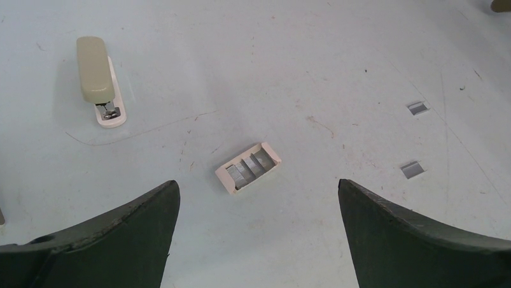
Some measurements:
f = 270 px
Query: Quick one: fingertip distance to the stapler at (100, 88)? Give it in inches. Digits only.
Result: 8.1
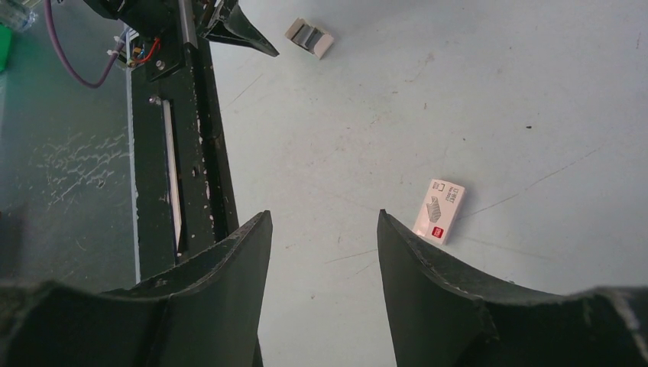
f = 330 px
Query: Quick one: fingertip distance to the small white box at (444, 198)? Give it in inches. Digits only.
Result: 7.0
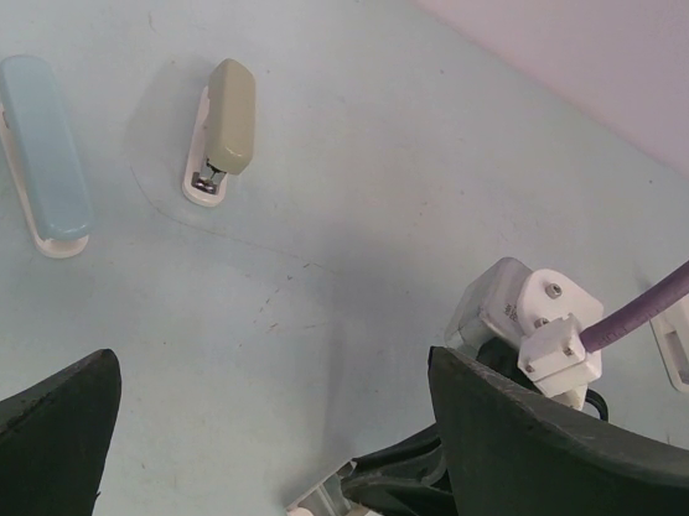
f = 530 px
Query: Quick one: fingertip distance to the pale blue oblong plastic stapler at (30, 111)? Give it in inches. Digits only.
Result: 8.7
